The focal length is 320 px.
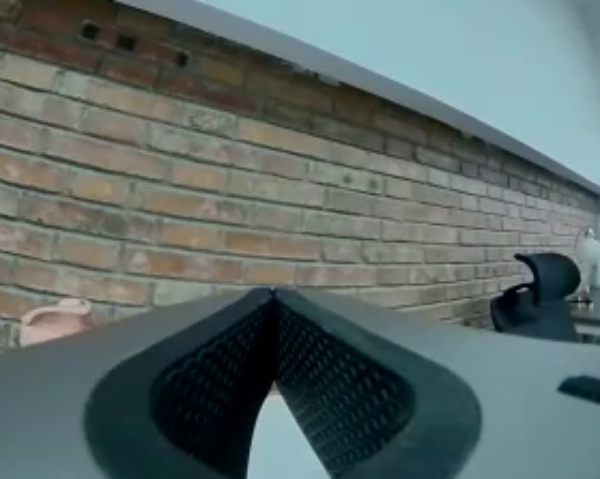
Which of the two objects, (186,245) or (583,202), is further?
(583,202)

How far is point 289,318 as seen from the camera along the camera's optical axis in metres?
0.11

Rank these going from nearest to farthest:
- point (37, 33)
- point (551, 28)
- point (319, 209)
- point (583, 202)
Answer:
point (37, 33) < point (319, 209) < point (551, 28) < point (583, 202)

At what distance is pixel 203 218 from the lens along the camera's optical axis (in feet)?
2.11

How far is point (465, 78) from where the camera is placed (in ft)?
2.83

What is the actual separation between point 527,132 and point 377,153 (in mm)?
748

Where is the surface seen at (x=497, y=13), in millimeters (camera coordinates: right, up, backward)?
(859, 871, -1010)

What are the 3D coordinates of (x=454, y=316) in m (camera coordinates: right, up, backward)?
(0.518, -0.282, -1.099)

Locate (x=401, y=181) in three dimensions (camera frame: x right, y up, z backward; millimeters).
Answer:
(294, 158, -917)

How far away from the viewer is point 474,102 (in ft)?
2.90

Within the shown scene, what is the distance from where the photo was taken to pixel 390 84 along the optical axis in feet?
2.35

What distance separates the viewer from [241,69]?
641mm

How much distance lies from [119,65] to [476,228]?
48.01 inches

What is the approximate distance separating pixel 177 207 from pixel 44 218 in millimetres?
249

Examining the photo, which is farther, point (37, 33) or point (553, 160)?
point (553, 160)

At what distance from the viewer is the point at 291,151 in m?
0.73

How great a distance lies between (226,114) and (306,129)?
7.93 inches

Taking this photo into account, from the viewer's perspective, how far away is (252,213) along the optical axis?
697mm

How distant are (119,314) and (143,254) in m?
0.12

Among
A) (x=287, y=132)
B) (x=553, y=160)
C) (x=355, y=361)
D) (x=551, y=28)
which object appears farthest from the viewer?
(x=551, y=28)

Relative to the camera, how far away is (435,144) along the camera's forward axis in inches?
39.09

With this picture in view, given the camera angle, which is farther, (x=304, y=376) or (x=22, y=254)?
(x=22, y=254)

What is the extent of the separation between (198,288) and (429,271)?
69.0 cm
